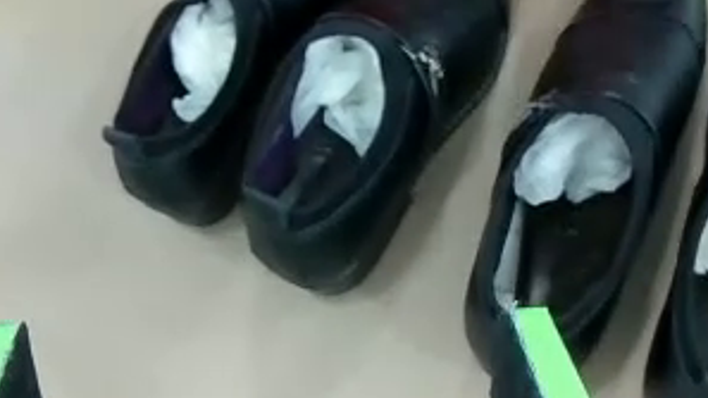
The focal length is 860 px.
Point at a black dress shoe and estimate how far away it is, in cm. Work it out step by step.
Location: (420, 36)
Edge pixels: (306, 33), (454, 129)
Size in the image = sqrt((454 - 306)^2 + (129 - 33)^2) = 176 px
Physical size ≈ 9.6 cm
Distance = focal length * physical size / size in the image = 860 * 9.6 / 176 = 46.9 cm
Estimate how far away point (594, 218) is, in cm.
37.5
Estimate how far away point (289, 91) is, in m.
0.445
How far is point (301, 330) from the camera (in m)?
0.470
